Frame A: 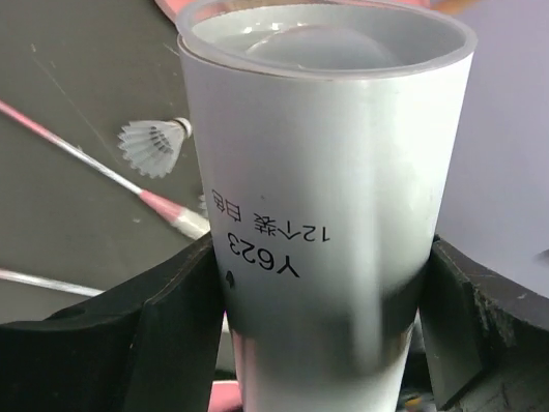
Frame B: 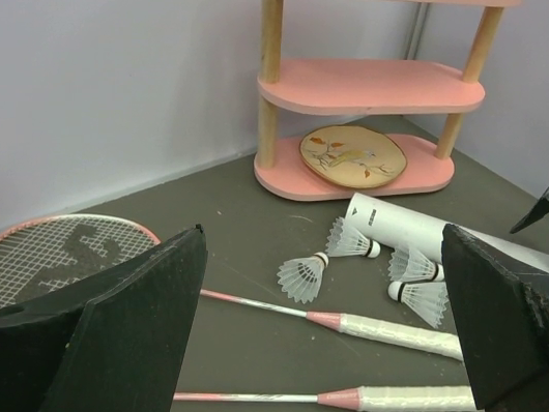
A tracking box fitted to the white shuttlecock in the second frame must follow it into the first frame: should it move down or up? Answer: up
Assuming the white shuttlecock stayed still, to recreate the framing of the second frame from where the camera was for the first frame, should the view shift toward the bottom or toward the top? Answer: toward the top
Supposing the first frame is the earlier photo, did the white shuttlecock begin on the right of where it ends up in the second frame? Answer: no
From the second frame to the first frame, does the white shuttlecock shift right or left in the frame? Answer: left
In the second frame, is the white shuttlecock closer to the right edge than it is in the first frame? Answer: yes
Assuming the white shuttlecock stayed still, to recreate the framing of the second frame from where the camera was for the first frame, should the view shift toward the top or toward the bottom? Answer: toward the top
